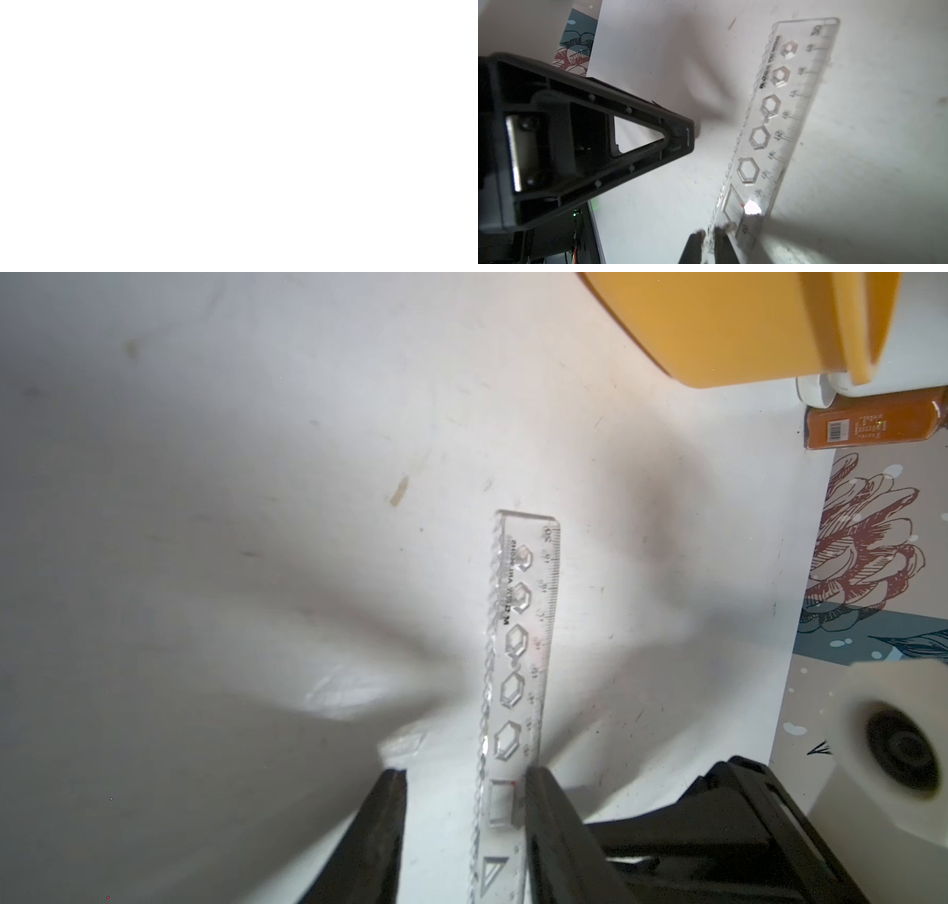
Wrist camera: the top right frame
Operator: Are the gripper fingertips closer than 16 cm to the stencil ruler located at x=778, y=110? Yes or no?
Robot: yes
